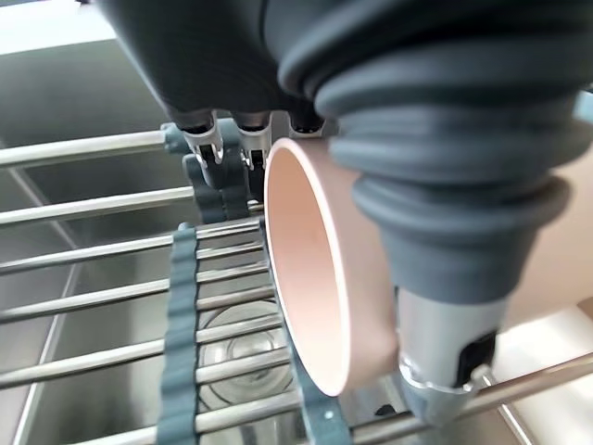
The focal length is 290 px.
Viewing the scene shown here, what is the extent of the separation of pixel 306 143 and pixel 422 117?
41 mm

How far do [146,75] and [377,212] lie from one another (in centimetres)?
7.2

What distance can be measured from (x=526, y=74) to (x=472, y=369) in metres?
0.067

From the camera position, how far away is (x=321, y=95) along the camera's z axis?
0.203 feet

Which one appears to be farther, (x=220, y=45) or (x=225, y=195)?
(x=225, y=195)

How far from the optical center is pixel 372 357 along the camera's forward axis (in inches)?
3.04

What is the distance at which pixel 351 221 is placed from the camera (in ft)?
0.233

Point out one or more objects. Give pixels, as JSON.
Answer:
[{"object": "rack bars", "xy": [102, 296]}]

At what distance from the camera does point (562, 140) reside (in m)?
0.050

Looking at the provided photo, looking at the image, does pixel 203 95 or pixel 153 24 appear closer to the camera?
pixel 153 24

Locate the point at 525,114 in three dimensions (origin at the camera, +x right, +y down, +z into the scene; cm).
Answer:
(3.6, -2.0, 4.6)

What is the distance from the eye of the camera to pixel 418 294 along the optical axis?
68mm

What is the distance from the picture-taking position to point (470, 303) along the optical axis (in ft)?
0.210

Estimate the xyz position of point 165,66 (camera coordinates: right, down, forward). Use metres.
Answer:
(-0.036, -0.045, 0.076)

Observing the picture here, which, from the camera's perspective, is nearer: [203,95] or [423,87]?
[423,87]

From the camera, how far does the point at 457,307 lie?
65 millimetres

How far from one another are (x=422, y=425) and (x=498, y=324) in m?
0.084

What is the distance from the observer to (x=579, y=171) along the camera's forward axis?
8.9 cm
